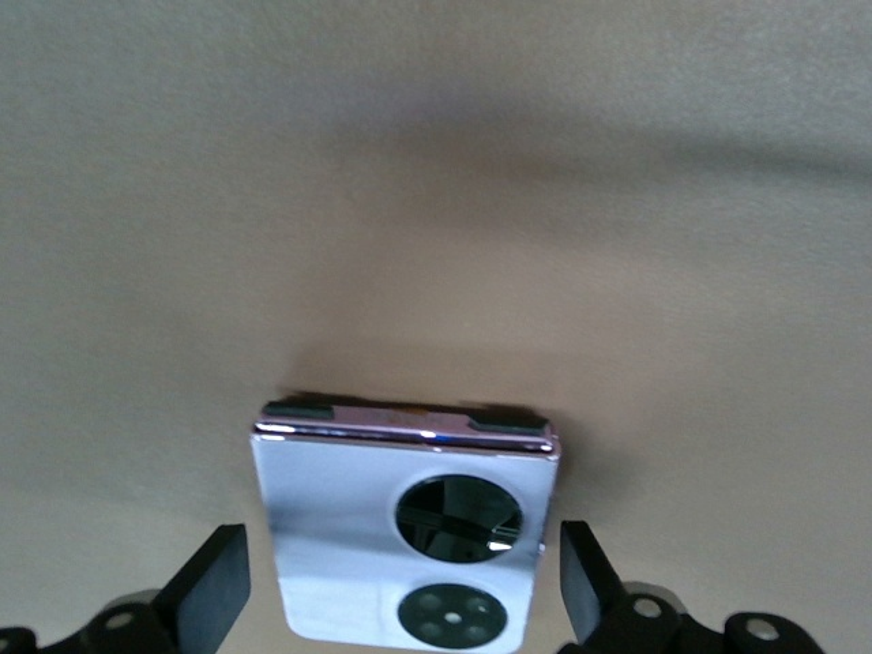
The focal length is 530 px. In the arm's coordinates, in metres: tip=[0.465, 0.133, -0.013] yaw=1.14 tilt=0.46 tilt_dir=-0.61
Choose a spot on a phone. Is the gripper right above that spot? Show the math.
Phone: pixel (354, 517)
Going straight down, the gripper lands at: (407, 532)
Error right in the picture ≈ -0.010 m
Error up in the picture ≈ 0.027 m
Picture right, in the arm's axes = (cos(yaw), sin(yaw)) = (cos(1.14), sin(1.14)) = (0.418, 0.909)
Picture up, in the arm's axes = (-sin(yaw), cos(yaw)) = (-0.909, 0.418)
Move = error right × picture right + error up × picture up = -0.010 × (0.418, 0.909) + 0.027 × (-0.909, 0.418) = (-0.029, 0.002) m
Target = tip + move = (0.465, 0.133) + (-0.029, 0.002) = (0.436, 0.135) m
Length of the move = √((-0.029)² + 0.002²) = 0.029 m
Lined up (within 0.02 m)? 0.029 ≥ 0.02, so no
